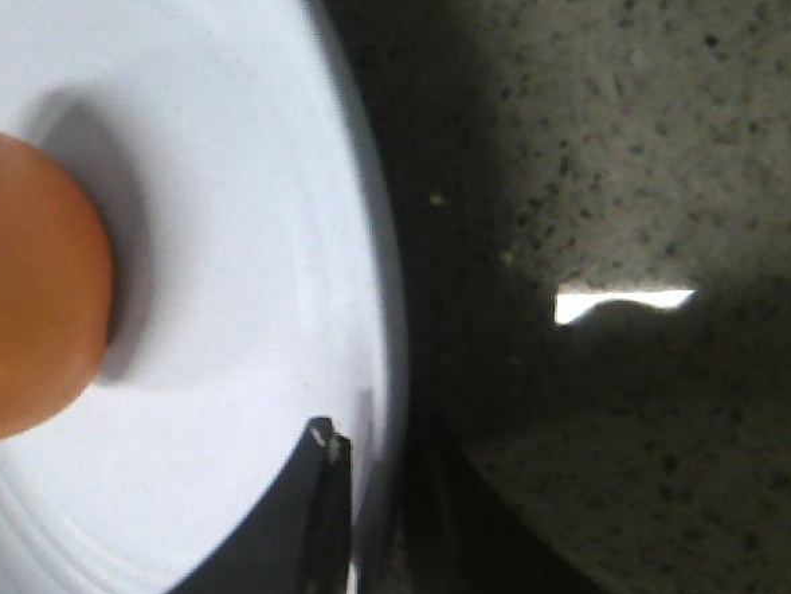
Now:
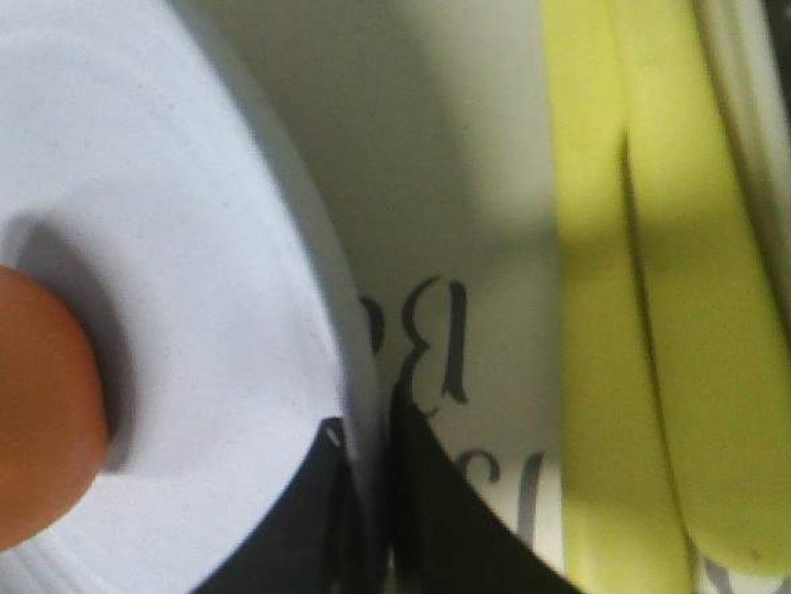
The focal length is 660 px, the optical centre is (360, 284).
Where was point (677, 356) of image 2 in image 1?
out of view
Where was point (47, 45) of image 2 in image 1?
out of view
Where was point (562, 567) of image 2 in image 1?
out of view
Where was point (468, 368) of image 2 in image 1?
out of view
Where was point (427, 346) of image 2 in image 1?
out of view
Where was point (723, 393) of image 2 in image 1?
out of view
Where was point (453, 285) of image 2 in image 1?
out of view
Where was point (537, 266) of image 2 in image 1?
out of view
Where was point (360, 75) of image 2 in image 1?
out of view
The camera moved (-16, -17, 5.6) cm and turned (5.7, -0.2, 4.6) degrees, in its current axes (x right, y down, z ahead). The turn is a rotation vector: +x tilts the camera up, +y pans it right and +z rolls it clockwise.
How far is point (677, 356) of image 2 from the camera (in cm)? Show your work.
In image 1: out of view, so can't triangulate
Depth ≈ 11.4 cm
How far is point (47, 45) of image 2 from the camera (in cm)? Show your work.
In image 1: out of view, so can't triangulate
Depth ≈ 15.8 cm
